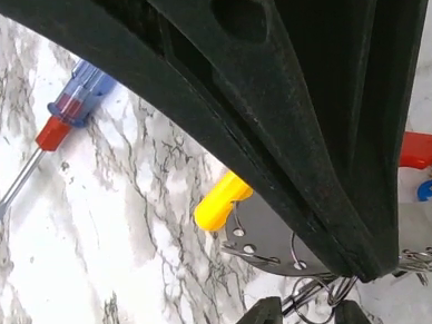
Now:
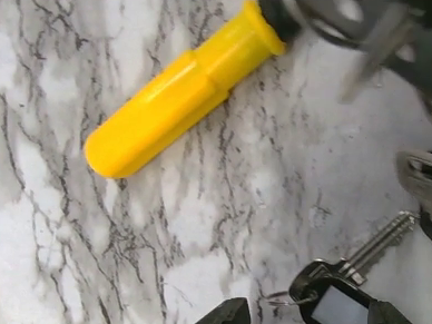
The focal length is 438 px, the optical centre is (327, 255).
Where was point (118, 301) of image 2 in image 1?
[216, 311]
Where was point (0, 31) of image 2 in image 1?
[144, 161]
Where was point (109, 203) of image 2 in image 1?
[208, 248]
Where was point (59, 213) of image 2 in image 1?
[178, 260]
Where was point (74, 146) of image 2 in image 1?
[186, 218]
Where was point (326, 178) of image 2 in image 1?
hidden
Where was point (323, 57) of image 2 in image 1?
hidden
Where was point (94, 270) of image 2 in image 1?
[200, 293]
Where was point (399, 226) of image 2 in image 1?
hidden
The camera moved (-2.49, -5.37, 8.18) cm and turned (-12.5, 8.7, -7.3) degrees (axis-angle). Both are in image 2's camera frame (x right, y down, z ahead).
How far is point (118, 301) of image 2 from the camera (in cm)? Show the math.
In image 1: (216, 311)
Lens distortion: small
With the camera's turn undone = (216, 311) rotated by (12.5, -8.7, 7.3) degrees = (141, 196)
Parallax in y = 196 - 301 = -105 px
Pixels from centre = 196 - 255 = -59 px
Depth = (focal length · move down - pixels from centre · move ahead) / parallax = (438 · (-5.37) - (-59) · 8.18) / (-105) = (-2352.06 - (-482.62)) / (-105) = -1869.44 / (-105) = 17.8 cm
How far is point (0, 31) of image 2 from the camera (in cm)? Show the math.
In image 1: (144, 161)
Lens distortion: too large to triangulate
Estimated depth ≈ 16.8 cm
